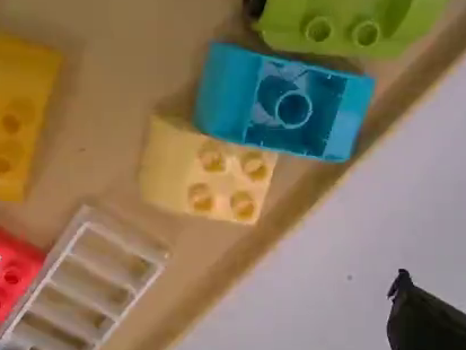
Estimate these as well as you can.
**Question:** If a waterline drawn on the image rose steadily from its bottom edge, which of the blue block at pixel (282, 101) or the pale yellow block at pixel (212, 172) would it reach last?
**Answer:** the blue block

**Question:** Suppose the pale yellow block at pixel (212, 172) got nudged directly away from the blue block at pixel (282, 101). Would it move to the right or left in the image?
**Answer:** left

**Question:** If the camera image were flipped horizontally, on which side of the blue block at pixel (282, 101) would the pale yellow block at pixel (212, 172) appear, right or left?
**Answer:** right

